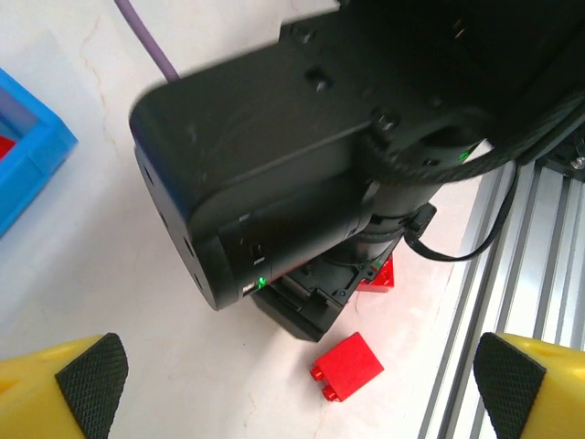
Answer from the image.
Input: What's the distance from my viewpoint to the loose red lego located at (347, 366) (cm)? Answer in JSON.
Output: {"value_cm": 25.0}
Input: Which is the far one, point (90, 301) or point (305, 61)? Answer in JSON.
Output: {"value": "point (90, 301)"}
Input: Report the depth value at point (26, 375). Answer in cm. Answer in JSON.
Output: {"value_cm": 7.0}
